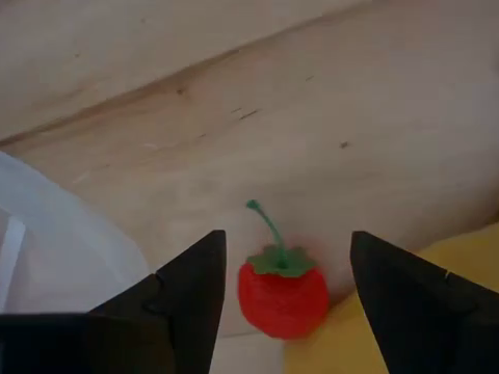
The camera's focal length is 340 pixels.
Operator: Told to pick the object farther right in the photo, which should the robot choose: the white strip or the red toy fruit near [282, 287]?
Robot: the red toy fruit
Operator: If a sideways scanning beam hits the red toy fruit near [282, 287] after the white strip, is it travelling toward the left or right?
Robot: right
